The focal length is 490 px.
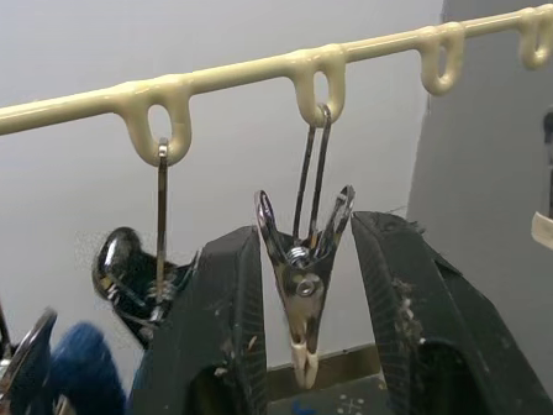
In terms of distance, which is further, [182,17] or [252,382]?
[182,17]

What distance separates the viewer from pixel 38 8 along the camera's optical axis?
22.62 inches

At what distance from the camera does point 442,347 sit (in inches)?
2.57

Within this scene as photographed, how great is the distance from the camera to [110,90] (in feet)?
0.406

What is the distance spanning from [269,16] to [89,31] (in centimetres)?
24.1

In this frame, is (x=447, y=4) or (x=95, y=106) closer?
(x=95, y=106)

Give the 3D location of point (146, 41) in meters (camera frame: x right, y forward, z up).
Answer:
(-0.171, 0.640, 0.219)

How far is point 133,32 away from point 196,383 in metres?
0.641

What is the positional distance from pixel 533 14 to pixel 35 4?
22.77 inches

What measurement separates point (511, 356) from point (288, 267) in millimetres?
70

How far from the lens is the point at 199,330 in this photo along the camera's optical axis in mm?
70

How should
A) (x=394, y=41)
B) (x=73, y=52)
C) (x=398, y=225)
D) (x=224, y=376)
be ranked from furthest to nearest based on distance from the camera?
(x=73, y=52), (x=394, y=41), (x=398, y=225), (x=224, y=376)

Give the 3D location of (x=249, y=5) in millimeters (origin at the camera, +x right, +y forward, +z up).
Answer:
(-36, 663, 275)

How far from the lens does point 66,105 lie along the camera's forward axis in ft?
0.401

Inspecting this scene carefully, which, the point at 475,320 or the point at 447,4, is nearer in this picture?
the point at 475,320

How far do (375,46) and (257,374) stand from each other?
112mm

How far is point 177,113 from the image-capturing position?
13.0cm

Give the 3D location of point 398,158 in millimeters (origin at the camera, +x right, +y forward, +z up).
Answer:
(205, 827, 83)

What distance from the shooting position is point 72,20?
59.6 centimetres

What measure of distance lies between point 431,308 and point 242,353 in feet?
0.090

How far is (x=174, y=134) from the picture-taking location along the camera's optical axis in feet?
0.443

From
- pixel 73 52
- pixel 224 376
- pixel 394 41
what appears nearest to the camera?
pixel 224 376

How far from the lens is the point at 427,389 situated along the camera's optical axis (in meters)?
0.067
